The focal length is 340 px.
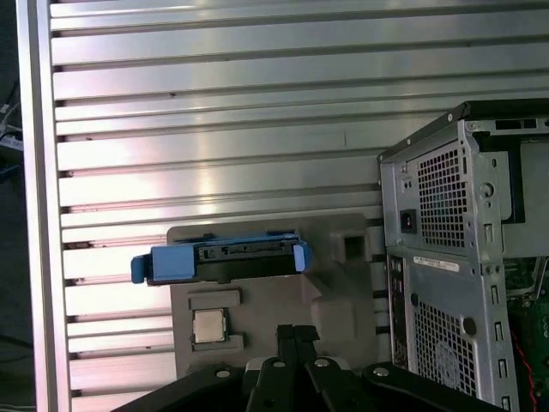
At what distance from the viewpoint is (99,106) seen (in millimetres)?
382

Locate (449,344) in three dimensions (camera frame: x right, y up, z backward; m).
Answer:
(0.131, -0.100, -0.250)

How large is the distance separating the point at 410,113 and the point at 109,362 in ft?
1.433

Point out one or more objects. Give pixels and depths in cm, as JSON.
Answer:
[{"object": "chip", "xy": [208, 324], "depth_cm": 35.5}]

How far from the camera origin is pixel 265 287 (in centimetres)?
36.6

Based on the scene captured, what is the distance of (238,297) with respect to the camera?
14.00 inches

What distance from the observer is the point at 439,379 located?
0.268 meters

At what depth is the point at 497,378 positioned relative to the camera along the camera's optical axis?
20.3cm

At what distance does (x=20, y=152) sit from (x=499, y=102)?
1.428 metres

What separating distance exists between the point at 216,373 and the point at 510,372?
0.634ft

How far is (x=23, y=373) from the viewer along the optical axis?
1166mm

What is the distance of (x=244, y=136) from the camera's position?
38.3 cm

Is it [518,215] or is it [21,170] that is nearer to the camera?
[518,215]

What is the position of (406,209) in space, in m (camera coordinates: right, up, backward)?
(0.135, 0.000, -0.342)

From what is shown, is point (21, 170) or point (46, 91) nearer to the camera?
point (46, 91)

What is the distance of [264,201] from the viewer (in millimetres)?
380

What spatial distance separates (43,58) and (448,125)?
1.383 feet

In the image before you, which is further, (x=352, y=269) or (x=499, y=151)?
(x=352, y=269)
